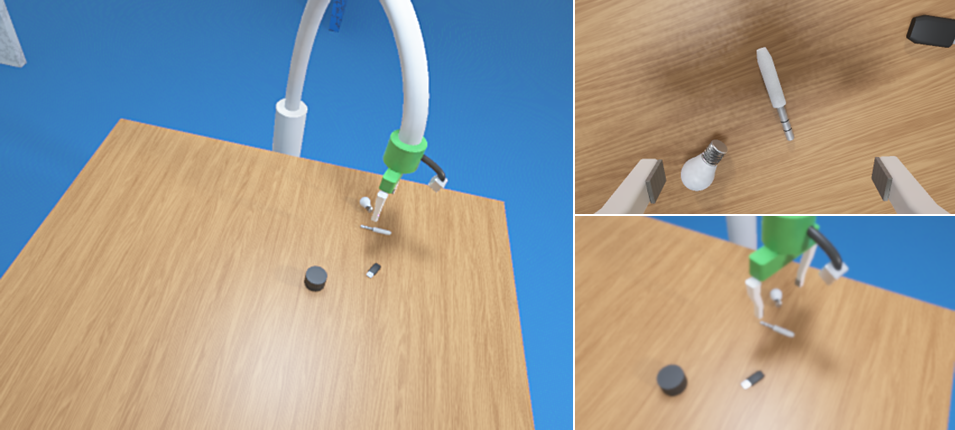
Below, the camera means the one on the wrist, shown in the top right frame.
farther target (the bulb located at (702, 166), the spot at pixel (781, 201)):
The spot at pixel (781, 201).
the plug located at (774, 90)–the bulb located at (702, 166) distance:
7.4cm.
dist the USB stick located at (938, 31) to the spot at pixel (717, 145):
16.5cm.
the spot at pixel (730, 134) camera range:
20.8cm.
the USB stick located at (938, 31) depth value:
17.8cm.
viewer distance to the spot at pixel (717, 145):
19.6cm.
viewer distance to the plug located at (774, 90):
18.5cm.
